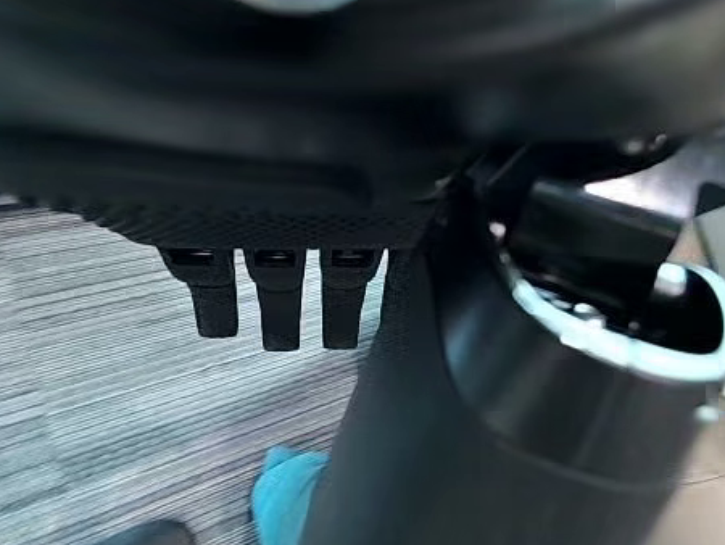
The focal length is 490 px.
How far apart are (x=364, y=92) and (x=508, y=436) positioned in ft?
0.161

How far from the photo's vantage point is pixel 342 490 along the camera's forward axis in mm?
91

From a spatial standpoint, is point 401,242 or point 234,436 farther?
point 234,436

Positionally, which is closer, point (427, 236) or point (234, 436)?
point (427, 236)

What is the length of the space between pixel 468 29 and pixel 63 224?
0.620 meters

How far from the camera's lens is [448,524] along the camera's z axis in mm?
75

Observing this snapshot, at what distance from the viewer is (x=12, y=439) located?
0.489 m

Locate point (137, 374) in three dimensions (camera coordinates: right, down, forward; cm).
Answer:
(-26.2, 11.9, 54.5)

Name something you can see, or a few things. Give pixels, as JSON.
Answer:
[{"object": "blue cushion", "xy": [284, 495]}]

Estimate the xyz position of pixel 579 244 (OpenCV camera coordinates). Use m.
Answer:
(0.030, -0.004, 0.071)

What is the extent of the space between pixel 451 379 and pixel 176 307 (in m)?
0.560

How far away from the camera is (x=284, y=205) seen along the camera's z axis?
0.222 ft

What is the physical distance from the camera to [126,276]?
565 mm

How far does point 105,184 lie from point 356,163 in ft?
0.105

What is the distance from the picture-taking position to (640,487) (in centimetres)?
6.8

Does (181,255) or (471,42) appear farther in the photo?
(181,255)

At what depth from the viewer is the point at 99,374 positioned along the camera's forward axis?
0.531 metres

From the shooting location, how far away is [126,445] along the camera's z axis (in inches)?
20.63
